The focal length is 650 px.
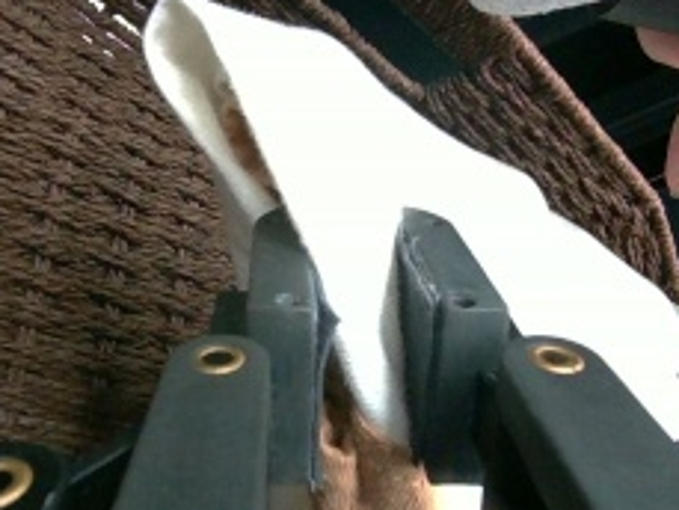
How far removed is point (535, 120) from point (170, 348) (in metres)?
0.191

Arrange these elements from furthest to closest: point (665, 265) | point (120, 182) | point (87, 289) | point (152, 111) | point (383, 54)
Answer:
1. point (665, 265)
2. point (383, 54)
3. point (152, 111)
4. point (120, 182)
5. point (87, 289)

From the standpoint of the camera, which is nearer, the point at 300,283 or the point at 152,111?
the point at 300,283

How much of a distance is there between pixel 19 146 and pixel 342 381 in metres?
0.157

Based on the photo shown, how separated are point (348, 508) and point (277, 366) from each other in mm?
26

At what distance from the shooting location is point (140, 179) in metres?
0.232

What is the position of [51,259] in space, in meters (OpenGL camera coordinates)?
(-0.091, -0.001, -0.197)

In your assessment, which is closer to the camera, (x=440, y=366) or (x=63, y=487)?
(x=63, y=487)

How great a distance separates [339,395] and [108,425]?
0.128 meters

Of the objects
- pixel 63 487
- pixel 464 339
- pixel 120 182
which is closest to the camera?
pixel 63 487

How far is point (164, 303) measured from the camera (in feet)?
0.738

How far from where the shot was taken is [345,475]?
9.1cm

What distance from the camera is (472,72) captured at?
0.893 ft

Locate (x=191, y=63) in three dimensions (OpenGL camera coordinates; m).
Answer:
(-0.027, 0.035, -0.113)

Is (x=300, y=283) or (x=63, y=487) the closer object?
(x=63, y=487)

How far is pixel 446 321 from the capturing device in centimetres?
8.0

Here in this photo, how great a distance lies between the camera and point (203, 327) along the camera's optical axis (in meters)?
0.234

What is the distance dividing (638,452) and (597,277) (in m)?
0.130

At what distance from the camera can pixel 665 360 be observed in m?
0.198

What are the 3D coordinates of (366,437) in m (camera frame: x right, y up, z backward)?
(0.004, -0.025, -0.091)

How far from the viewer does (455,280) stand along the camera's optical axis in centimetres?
8.6

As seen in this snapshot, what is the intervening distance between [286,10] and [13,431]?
17.5cm

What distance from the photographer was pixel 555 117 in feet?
0.969
